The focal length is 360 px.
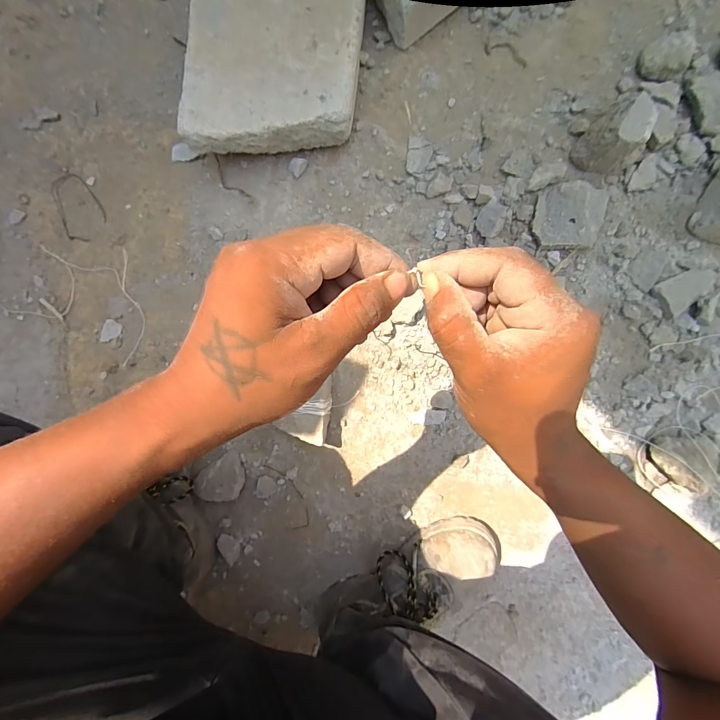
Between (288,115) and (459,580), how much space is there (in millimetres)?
611

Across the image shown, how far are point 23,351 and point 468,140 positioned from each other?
0.714 meters

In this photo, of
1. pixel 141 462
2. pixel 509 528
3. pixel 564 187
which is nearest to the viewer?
pixel 141 462

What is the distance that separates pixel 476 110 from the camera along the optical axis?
502mm

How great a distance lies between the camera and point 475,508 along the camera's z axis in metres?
0.534

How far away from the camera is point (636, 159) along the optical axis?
19.21 inches

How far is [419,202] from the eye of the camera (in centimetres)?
50.9

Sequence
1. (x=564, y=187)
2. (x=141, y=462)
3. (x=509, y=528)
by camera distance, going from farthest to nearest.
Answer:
1. (x=509, y=528)
2. (x=564, y=187)
3. (x=141, y=462)

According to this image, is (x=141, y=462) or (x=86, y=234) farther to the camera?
(x=86, y=234)

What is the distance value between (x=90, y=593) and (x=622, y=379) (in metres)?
0.621

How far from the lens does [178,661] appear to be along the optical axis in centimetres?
29.2

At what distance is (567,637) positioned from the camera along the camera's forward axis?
0.540 meters

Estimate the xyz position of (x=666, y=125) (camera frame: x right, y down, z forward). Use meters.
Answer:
(0.404, -0.309, 0.481)

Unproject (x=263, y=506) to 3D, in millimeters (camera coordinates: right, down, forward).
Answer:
(-143, 217, 540)

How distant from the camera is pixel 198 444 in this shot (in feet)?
0.510

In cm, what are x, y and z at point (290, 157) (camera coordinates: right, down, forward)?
(-9.7, -28.3, 51.0)

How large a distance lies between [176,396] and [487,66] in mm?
604

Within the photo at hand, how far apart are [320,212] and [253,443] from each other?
13.63 inches

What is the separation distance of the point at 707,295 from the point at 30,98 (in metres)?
0.984

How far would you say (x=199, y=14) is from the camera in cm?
42.6

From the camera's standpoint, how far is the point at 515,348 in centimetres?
16.8

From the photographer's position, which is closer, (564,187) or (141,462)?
(141,462)

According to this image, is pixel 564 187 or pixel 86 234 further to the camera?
pixel 86 234
